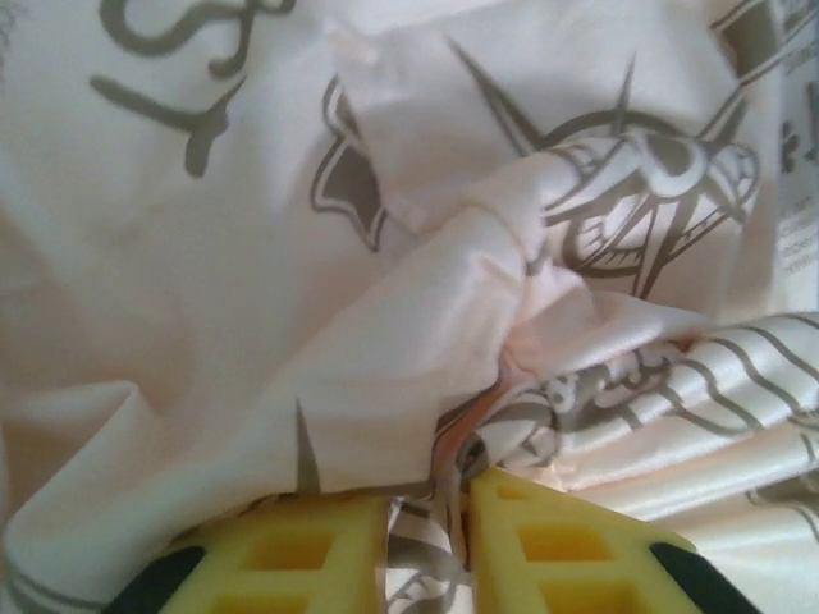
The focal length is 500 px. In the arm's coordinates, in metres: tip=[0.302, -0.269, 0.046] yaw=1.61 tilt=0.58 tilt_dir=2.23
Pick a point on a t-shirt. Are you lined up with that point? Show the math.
T-shirt: pixel (422, 320)
Going straight down, the gripper lands at: (422, 496)
Offset right in the picture ≈ -0.006 m
Offset up in the picture ≈ 0.034 m
Picture right, in the arm's axes = (cos(yaw), sin(yaw)) = (cos(1.61), sin(1.61)) = (-0.039, 0.999)
Picture up, in the arm's axes = (-sin(yaw), cos(yaw)) = (-0.999, -0.039)
Move = offset right × picture right + offset up × picture up = -0.006 × (-0.039, 0.999) + 0.034 × (-0.999, -0.039) = (-0.034, -0.007) m
Goal = tip + move = (0.302, -0.269) + (-0.034, -0.007) = (0.268, -0.276) m
Length of the move = √((-0.034)² + (-0.007)²) = 0.035 m
Lined up (within 0.02 m)? 0.035 ≥ 0.02, so no
